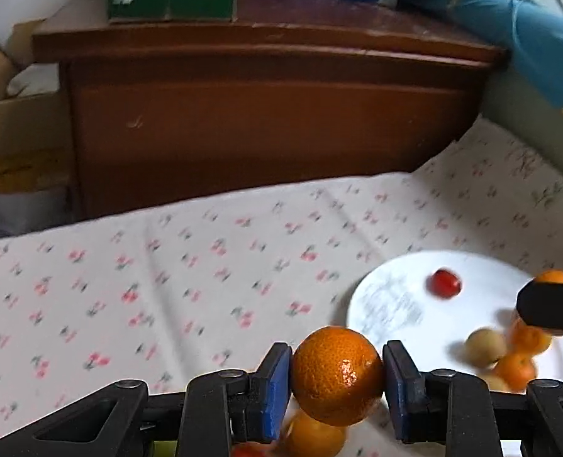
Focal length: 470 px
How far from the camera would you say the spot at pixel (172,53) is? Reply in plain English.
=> The image puts the spot at pixel (172,53) at a depth of 38.5 cm.
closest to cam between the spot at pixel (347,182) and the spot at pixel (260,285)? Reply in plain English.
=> Of the spot at pixel (347,182) and the spot at pixel (260,285), the camera is closer to the spot at pixel (260,285).
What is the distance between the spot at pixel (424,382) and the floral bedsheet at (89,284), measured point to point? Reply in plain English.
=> A string stretched from the spot at pixel (424,382) to the floral bedsheet at (89,284) would measure 30.2 cm.
